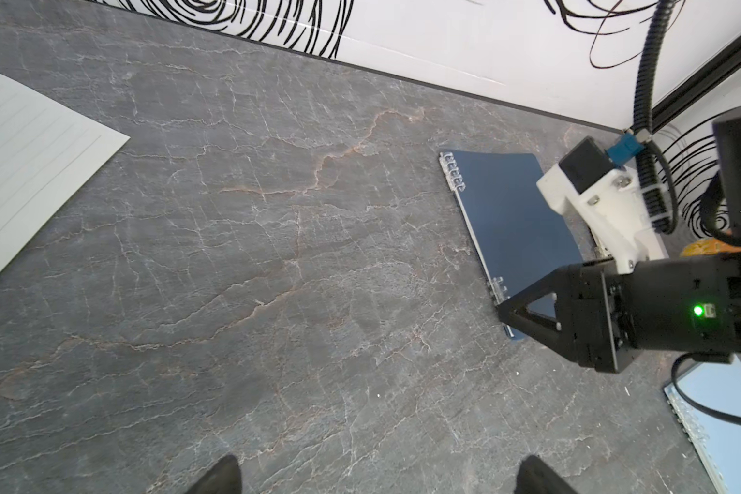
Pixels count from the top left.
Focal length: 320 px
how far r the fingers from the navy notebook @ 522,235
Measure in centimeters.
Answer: 33.4 centimeters
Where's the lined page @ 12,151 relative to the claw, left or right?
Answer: Left
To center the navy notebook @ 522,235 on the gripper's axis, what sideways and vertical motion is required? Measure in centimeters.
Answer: 16.0 centimeters right / 3.5 centimeters down
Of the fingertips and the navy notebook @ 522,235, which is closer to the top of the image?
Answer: The navy notebook @ 522,235
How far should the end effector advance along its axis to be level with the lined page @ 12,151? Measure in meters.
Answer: 0.160 meters
